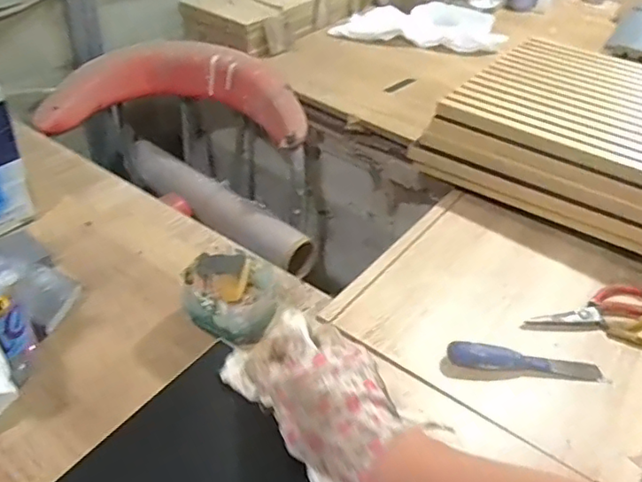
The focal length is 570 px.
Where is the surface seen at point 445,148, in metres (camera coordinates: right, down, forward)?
(0.198, -0.147, 0.907)

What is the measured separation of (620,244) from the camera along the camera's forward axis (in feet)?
2.69

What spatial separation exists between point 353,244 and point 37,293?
27.26 inches

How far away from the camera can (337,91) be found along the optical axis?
1.14 meters

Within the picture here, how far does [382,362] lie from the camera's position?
634 millimetres

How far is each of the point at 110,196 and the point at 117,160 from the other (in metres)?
0.48

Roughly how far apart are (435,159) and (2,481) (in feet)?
2.32

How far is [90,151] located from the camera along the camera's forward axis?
122.8 cm

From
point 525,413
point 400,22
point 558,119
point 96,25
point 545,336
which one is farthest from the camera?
point 400,22

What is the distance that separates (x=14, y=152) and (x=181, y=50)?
487 mm

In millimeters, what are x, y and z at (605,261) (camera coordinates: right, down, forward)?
(413, 30, 832)

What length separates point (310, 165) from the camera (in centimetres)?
118.6

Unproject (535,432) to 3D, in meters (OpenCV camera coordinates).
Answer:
(0.219, 0.196, 0.585)

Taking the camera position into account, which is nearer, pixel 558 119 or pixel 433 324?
pixel 433 324

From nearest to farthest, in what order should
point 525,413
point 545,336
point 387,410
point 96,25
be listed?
point 387,410, point 525,413, point 545,336, point 96,25

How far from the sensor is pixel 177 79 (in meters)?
1.10

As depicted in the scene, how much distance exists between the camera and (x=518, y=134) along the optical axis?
86.7 cm

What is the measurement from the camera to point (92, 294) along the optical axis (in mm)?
665

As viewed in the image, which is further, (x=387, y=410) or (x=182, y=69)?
(x=182, y=69)

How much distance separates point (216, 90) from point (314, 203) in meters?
0.31

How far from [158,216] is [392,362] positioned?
15.32 inches

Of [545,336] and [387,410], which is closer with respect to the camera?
[387,410]

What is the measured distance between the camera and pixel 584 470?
0.56 m
